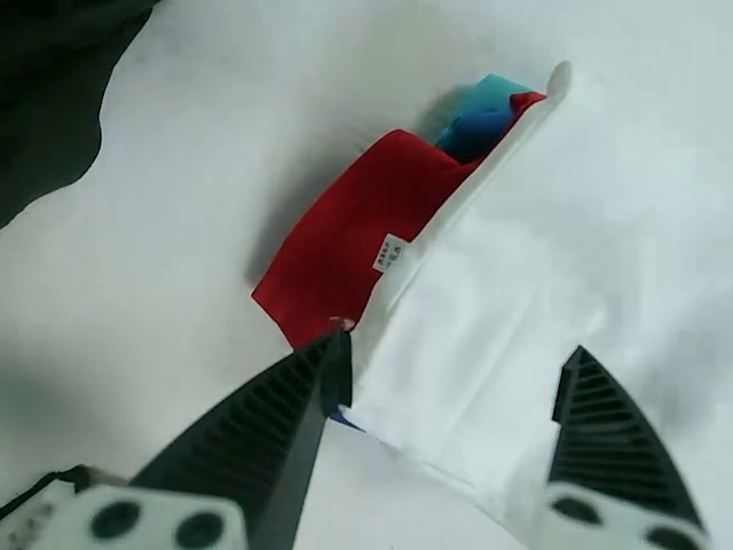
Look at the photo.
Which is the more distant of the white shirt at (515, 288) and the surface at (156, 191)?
the surface at (156, 191)
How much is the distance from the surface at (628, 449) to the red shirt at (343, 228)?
5.7in
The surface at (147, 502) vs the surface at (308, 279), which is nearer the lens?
the surface at (147, 502)
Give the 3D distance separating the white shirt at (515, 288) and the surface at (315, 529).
7.1in
